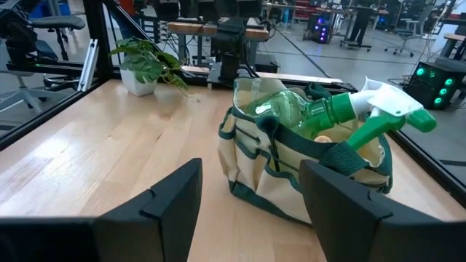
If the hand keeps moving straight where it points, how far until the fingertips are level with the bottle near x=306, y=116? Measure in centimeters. Around 15.2 cm
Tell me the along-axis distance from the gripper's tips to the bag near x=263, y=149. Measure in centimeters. Around 14.6 cm
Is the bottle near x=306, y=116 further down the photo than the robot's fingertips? No
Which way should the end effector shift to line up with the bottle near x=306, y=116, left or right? Right
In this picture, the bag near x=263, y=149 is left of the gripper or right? Right
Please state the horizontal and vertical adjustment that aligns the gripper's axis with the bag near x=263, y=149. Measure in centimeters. 2.5 cm right; 5.9 cm down
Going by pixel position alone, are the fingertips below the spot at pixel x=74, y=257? No
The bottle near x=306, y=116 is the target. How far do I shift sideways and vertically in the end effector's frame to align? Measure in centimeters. 7.2 cm right; 2.2 cm down
